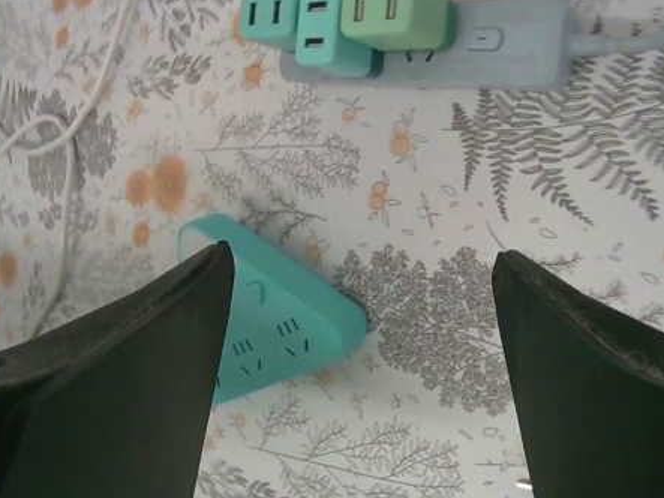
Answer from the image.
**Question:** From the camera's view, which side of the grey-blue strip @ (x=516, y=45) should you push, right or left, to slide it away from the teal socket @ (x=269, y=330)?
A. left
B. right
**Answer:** A. left

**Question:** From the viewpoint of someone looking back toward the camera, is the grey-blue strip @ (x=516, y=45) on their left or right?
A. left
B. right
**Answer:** A. left

